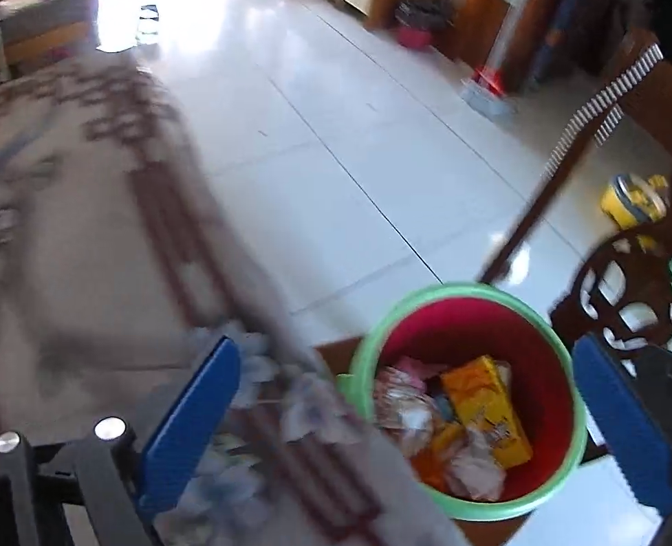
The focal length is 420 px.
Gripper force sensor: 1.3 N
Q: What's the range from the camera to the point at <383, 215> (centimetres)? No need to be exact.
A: about 139 cm
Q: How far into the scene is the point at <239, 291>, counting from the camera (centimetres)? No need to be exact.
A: about 32 cm
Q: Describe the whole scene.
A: A gripper with blue fingers is held over a surface covered by a flowered cloth, with a bin of wrappers and a yellow packet beside it. Dark carved wooden furniture stands on the right, on a shiny tiled floor. Bright light reflects off the floor near the top of the picture.
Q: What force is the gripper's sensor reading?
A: 1.3 N
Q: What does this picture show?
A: It shows a gripper's view of a room with a cloth-covered surface, a tiled floor and a round bin holding some rubbish.
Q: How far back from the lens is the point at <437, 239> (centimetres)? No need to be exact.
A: about 136 cm
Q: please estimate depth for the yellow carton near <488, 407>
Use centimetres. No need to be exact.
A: about 42 cm
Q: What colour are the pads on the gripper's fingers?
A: The pads are blue.
